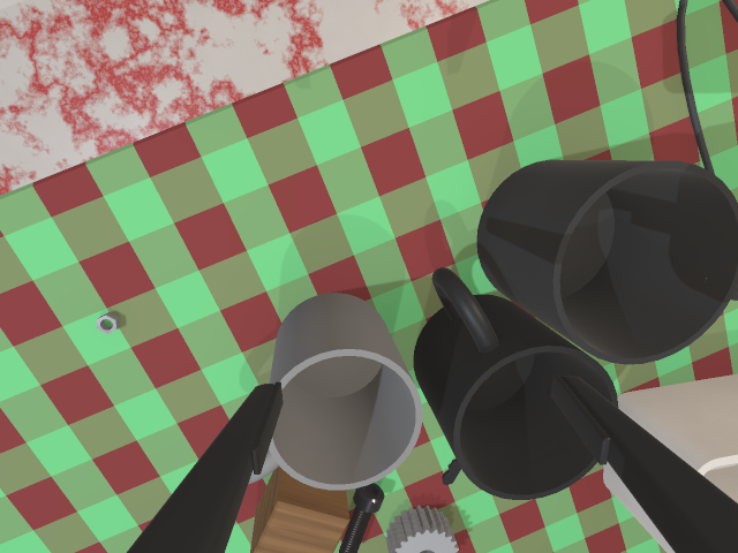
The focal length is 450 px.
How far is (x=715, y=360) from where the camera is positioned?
0.309 m

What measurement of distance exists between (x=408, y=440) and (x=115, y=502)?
0.198 m

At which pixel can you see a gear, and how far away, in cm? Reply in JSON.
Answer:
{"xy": [421, 532], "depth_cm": 28.7}

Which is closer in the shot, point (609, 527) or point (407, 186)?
point (407, 186)

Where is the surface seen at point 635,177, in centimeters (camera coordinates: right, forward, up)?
(13.2, 22.3, 4.9)

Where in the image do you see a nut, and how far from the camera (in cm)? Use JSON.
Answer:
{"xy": [104, 326], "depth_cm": 24.3}

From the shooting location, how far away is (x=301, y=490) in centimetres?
25.7

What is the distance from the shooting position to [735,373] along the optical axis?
0.314m

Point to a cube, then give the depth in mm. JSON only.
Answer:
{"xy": [298, 517], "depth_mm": 244}

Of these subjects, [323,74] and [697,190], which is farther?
[323,74]

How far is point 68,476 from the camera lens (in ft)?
0.870

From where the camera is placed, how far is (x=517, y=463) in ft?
0.783

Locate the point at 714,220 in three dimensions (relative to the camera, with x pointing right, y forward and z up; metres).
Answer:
(0.152, 0.198, 0.025)

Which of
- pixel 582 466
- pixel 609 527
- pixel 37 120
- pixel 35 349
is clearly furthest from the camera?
pixel 37 120

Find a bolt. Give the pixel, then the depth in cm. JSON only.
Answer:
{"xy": [361, 516], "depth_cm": 28.5}

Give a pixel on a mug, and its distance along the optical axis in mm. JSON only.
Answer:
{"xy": [512, 402], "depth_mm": 284}

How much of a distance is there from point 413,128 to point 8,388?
263 millimetres

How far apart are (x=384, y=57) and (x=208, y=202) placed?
118 mm

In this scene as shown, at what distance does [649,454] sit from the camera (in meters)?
0.078

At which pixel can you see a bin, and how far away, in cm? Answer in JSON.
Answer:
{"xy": [688, 432], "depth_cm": 26.0}

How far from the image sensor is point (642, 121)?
0.259 metres

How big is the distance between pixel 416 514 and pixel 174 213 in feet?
0.798

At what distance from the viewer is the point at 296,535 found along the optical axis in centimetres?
24.7
